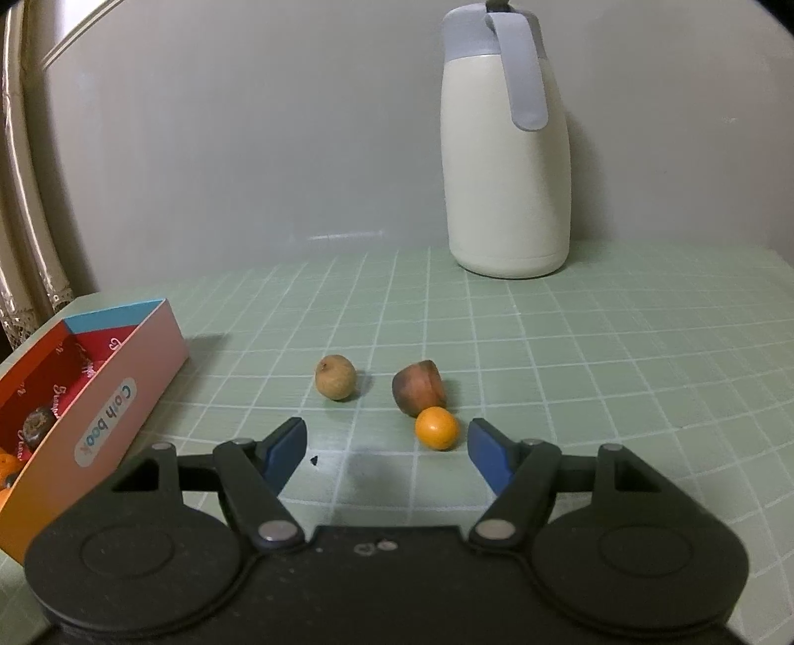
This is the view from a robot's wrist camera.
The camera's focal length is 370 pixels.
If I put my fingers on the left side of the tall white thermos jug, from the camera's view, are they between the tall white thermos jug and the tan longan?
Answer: yes
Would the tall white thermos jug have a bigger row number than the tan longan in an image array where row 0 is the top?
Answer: no
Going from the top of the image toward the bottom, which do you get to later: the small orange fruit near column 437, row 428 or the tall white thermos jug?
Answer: the small orange fruit
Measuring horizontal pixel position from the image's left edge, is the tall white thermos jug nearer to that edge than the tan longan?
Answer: no
